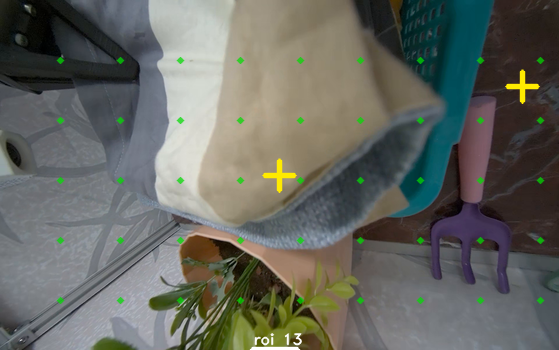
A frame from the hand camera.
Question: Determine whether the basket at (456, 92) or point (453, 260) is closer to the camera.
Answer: It looks like the basket at (456, 92) is nearer.

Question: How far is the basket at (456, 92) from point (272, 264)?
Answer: My estimate is 6.4 inches.

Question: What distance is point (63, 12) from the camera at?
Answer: About 5.9 inches from the camera.

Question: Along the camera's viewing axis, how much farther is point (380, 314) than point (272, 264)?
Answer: Roughly 4.2 inches.

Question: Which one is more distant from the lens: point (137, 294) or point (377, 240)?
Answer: I think point (137, 294).

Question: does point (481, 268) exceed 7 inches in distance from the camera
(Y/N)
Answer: Y

